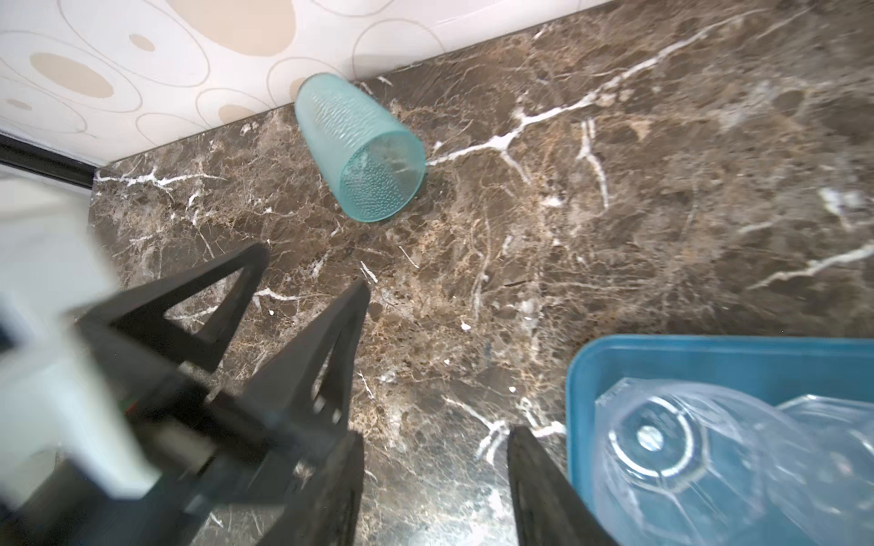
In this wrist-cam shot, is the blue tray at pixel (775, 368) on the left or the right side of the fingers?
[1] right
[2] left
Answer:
1
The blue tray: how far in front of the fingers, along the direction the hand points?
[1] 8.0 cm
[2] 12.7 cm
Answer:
1
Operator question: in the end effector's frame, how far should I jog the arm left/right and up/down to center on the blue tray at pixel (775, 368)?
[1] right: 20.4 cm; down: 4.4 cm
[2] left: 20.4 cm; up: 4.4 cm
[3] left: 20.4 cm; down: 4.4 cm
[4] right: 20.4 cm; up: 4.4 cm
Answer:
1
